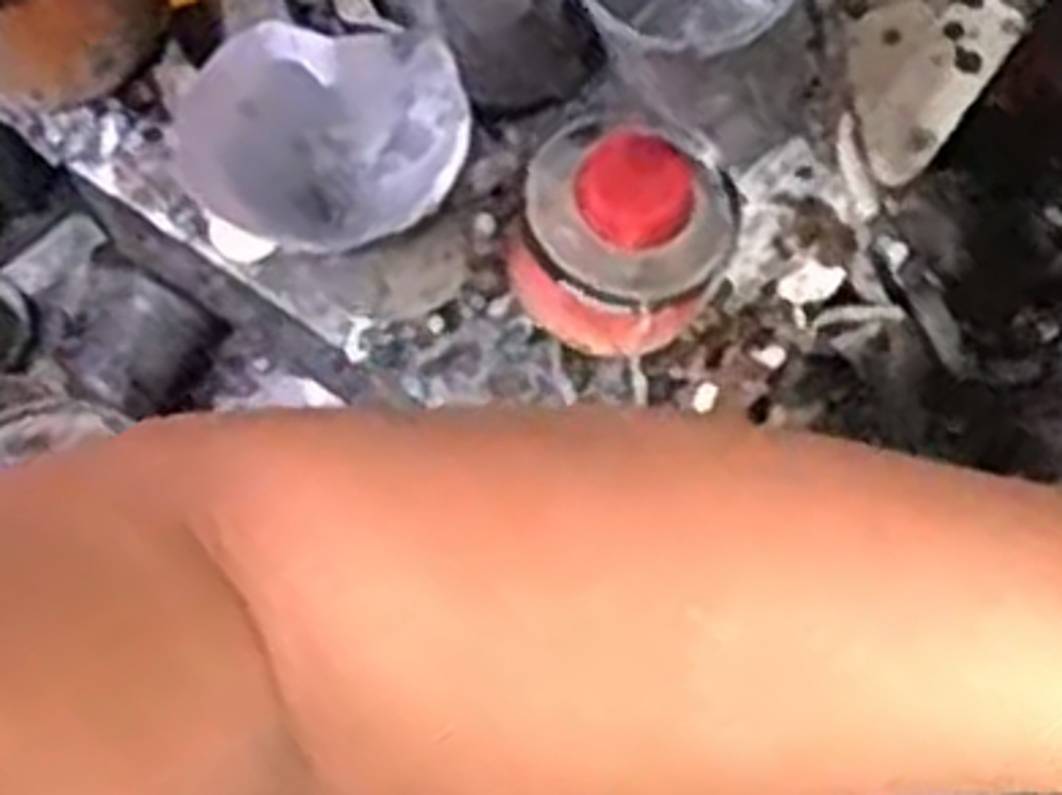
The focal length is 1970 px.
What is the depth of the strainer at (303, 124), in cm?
86.6
